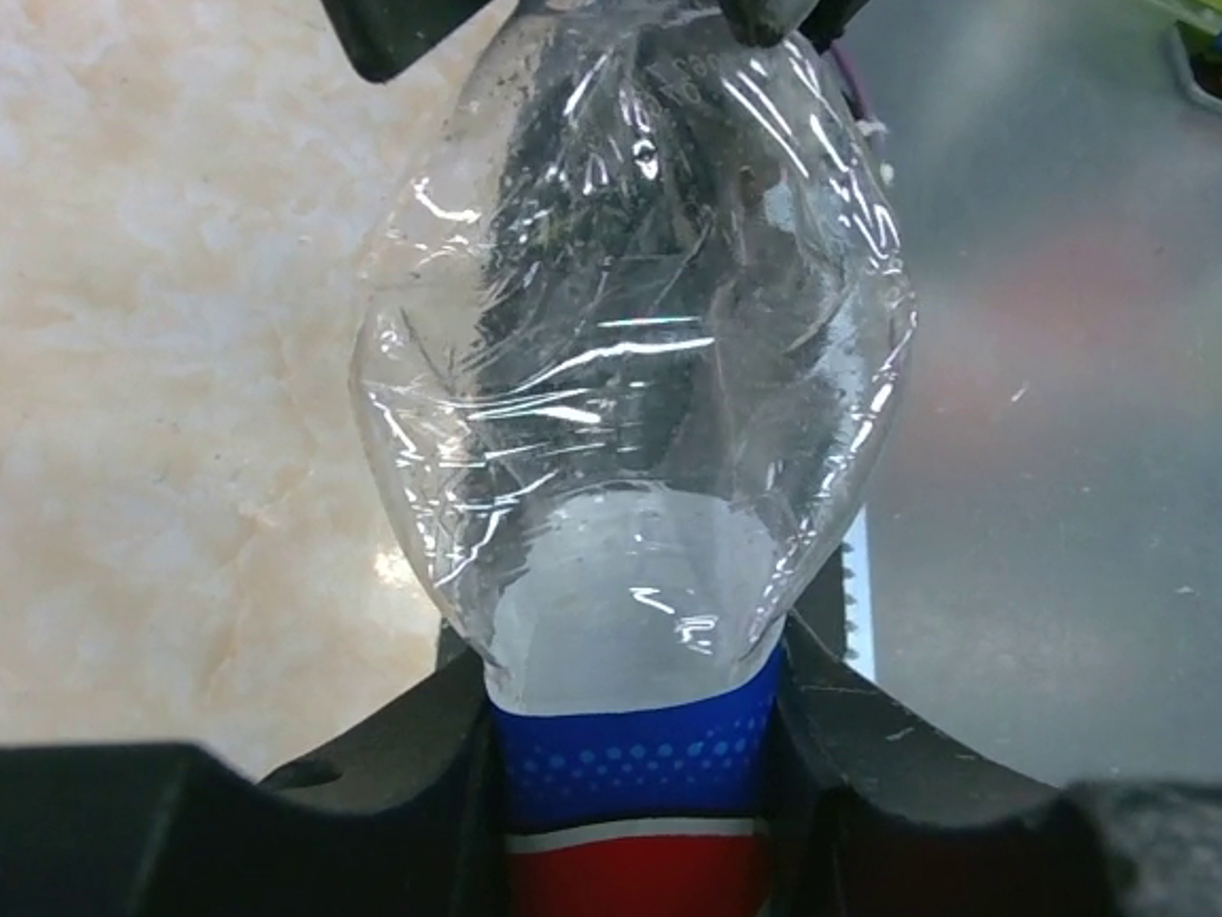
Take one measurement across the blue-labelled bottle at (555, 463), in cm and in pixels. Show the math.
Physical size: about 5.0 cm
Opposite edges: (358, 415), (840, 534)
Size in the image = sqrt((840 - 358)^2 + (534 - 415)^2) = 496 px
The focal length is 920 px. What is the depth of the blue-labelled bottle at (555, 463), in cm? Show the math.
Distance from the camera = focal length * physical size / size in the image = 920 * 5.0 / 496 = 9.3 cm
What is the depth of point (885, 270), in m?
0.095
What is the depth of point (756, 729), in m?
0.092
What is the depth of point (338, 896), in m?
0.049
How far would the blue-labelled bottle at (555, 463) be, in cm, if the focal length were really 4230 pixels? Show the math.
Distance from the camera = focal length * physical size / size in the image = 4230 * 5.0 / 496 = 42.6 cm
